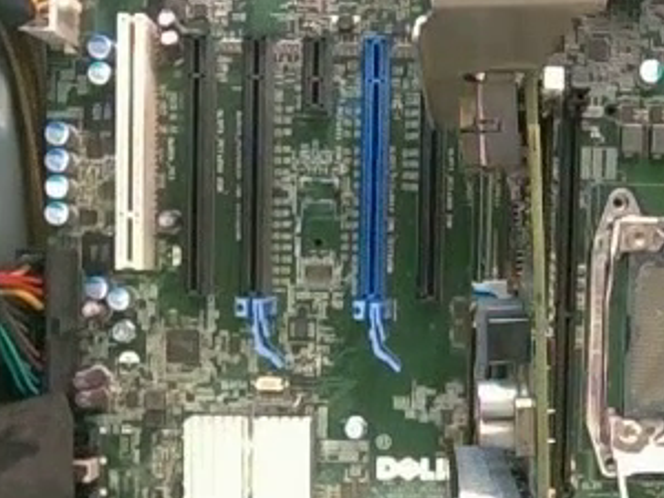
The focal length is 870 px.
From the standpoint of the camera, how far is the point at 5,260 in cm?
30.7

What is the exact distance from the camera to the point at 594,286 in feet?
0.985

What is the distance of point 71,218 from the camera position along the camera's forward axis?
31.8 centimetres

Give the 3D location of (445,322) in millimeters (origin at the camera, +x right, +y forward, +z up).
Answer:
(41, 307, -26)

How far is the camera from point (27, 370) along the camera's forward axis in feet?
0.955

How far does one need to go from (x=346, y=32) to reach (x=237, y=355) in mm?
119

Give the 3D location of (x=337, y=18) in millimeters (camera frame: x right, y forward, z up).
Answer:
(3, 312, 80)

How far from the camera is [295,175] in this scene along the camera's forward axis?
12.35 inches

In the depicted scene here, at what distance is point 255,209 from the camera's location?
0.309m

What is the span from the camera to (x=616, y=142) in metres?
0.301

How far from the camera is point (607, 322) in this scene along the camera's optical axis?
298mm

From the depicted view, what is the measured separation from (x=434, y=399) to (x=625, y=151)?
0.361ft

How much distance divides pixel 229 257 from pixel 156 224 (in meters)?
0.028

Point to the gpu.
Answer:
[492, 434]

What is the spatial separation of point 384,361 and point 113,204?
0.360ft
